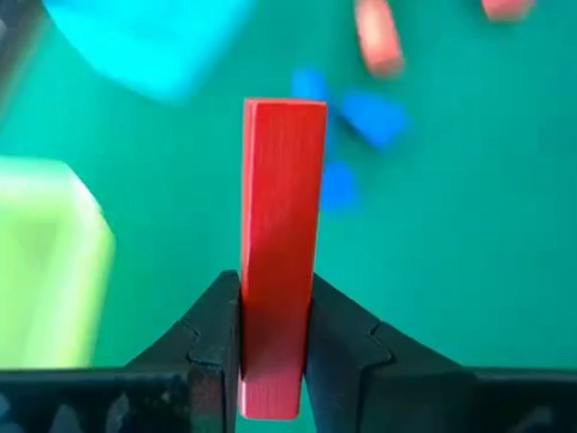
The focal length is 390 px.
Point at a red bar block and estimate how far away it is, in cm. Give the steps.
Pixel: (378, 34)
Opposite edges: (360, 40), (396, 32)
Apparent size = √((396 - 360)² + (40 - 32)²) = 37 px
Physical size ≈ 3.2 cm
Distance from the camera = focal length × physical size / apparent size = 390 × 3.2 / 37 = 33.7 cm
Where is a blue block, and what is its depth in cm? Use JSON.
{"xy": [378, 118], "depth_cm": 32.5}
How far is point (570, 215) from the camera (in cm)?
29.2
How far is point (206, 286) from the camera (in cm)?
29.7
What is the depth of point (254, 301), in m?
0.084
